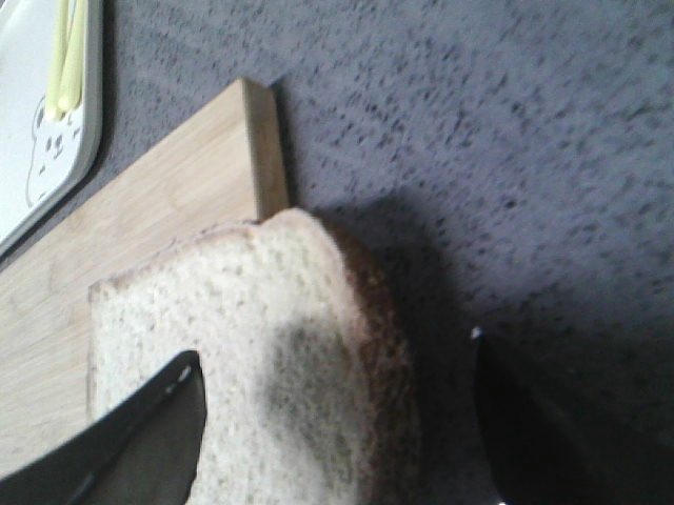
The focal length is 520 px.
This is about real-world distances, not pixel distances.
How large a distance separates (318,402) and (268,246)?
44 millimetres

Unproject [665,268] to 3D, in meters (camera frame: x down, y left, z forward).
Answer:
(0.006, -0.069, 0.108)

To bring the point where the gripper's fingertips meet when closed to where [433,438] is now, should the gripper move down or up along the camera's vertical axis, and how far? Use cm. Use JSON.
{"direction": "down", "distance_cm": 2.0}

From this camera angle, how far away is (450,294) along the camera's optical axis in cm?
14.0

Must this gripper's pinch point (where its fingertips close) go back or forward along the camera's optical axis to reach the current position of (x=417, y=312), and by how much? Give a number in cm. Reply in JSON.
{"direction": "forward", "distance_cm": 2.9}

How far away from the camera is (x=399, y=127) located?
0.532 feet

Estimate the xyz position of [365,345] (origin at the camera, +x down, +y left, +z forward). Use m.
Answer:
(0.024, -0.007, 0.117)

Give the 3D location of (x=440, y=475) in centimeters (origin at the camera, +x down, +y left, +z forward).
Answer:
(6.0, -2.7, 13.3)

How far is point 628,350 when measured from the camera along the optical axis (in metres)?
0.110

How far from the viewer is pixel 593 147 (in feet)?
0.402

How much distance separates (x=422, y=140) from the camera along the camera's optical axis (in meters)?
0.155

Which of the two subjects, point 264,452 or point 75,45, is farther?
point 75,45

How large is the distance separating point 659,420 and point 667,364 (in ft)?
0.037

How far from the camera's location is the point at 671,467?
0.216ft

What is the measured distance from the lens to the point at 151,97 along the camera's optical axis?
282mm

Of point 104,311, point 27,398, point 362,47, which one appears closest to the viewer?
point 362,47

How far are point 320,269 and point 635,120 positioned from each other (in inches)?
3.14

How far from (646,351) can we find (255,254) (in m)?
0.097

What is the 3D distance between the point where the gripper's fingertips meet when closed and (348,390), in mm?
3

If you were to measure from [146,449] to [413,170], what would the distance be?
10.5 centimetres

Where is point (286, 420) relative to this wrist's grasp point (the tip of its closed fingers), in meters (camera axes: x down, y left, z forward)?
(0.012, 0.015, 0.012)

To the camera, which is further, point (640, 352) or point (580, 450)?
point (640, 352)

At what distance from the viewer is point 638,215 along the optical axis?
11.3 cm

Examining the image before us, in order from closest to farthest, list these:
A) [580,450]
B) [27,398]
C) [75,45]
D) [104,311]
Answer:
1. [580,450]
2. [104,311]
3. [27,398]
4. [75,45]

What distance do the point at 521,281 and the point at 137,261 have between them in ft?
0.542

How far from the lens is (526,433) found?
8.9 centimetres

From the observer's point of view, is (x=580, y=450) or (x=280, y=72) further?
(x=280, y=72)
